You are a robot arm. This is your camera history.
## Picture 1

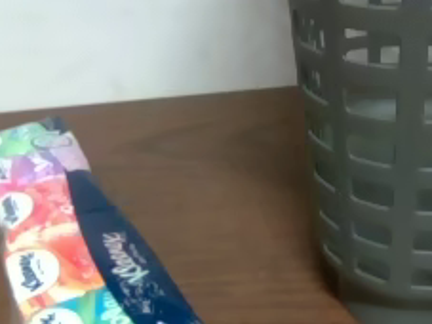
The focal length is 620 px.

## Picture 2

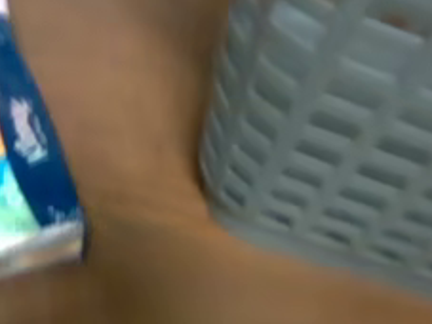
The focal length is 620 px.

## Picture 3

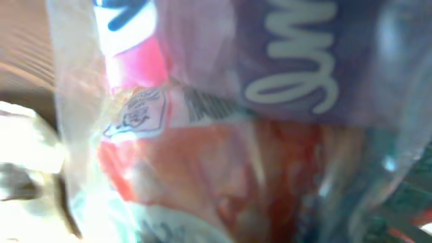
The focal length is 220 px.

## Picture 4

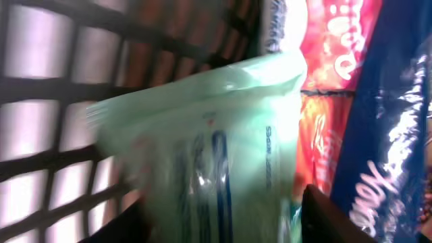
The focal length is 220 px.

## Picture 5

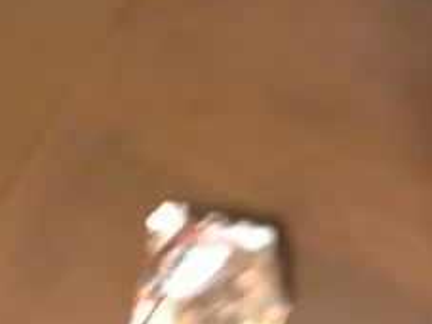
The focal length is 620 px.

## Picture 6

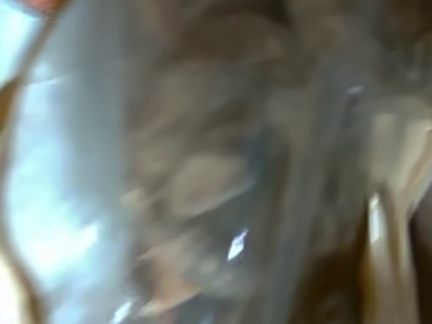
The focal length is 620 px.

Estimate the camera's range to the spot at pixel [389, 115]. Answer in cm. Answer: 12.5
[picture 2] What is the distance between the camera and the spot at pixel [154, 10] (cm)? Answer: 53.4
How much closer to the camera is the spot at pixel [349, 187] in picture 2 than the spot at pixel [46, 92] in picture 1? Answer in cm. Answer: 29.6
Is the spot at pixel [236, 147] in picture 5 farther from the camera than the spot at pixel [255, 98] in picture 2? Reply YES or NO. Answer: YES.
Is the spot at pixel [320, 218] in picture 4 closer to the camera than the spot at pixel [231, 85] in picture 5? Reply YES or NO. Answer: YES.
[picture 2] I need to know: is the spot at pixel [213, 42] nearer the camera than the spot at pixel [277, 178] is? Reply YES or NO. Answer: NO.
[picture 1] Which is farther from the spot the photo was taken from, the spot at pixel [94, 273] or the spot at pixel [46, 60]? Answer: spot at pixel [46, 60]
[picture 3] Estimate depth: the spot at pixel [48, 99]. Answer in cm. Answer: 28.5
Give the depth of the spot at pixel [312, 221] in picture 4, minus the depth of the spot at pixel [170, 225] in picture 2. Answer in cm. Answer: -33.8
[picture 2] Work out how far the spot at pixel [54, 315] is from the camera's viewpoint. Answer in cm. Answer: 34.8
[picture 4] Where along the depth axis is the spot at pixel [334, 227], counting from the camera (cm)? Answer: 5.7
